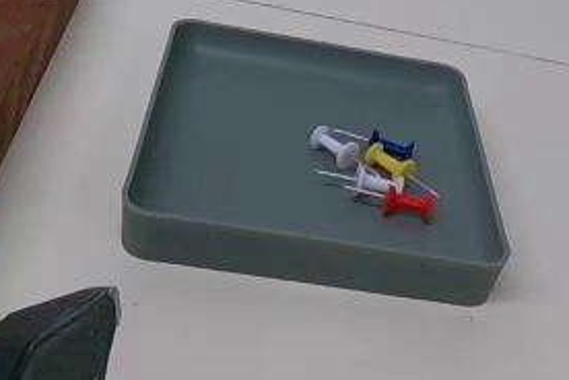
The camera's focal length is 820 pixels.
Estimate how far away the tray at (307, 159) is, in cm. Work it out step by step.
Physical size ≈ 9.3 cm
Endpoints: (141, 135), (494, 187)
Size in pixels = √((494 - 141)² + (187 - 135)²) = 357 px
Depth = focal length · physical size / size in pixels = 820 · 9.3 / 357 = 21.4 cm
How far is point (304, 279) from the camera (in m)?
0.190
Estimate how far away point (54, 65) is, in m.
0.235
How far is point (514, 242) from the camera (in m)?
0.218
